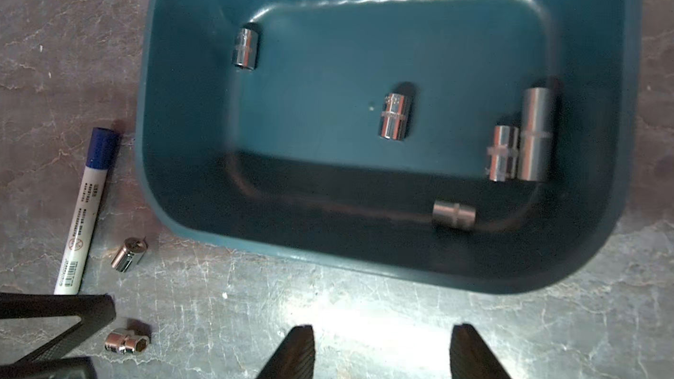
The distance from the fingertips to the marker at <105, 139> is 11.7 in.
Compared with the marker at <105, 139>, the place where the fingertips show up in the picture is lower.
